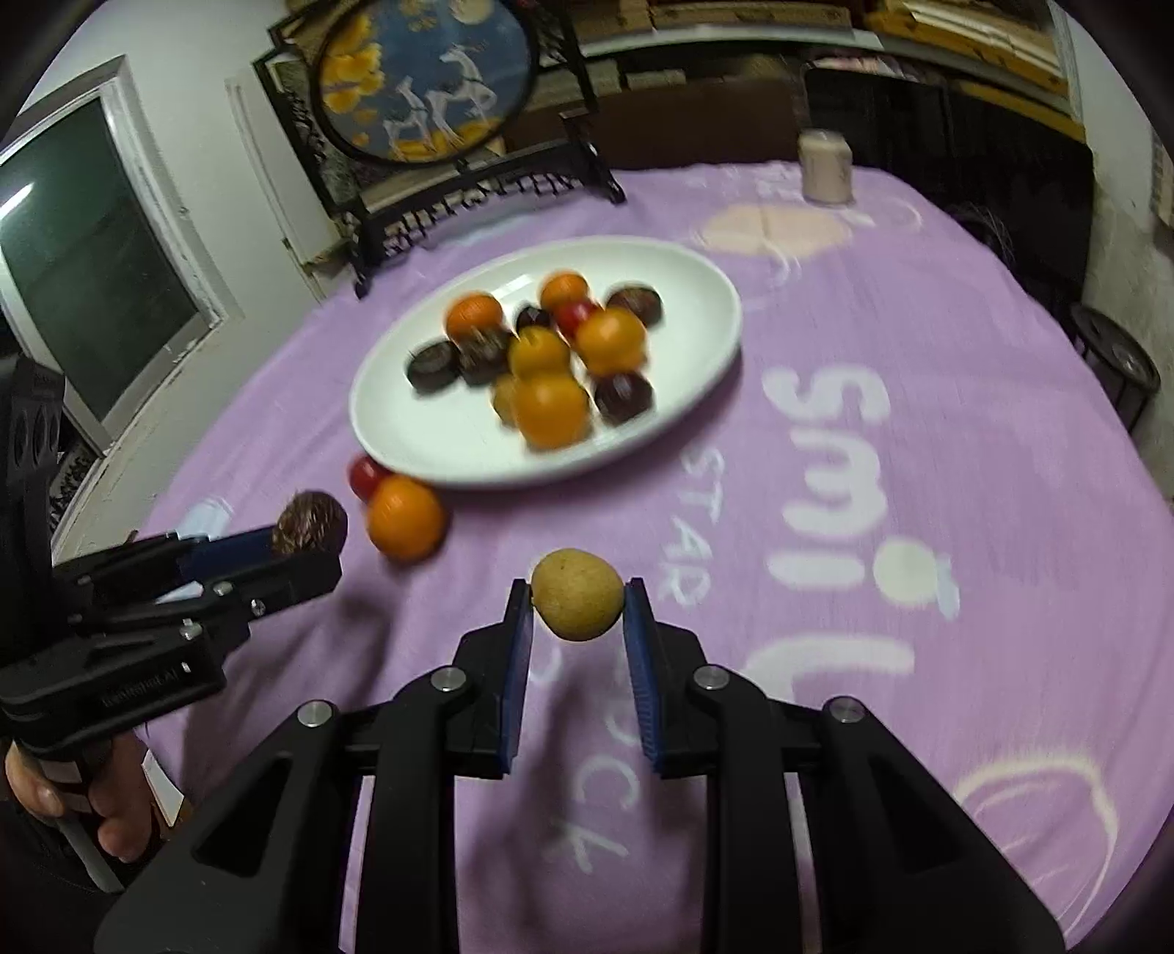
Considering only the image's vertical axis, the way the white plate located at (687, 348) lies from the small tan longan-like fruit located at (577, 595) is up.
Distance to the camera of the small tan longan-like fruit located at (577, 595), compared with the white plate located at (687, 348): closer.
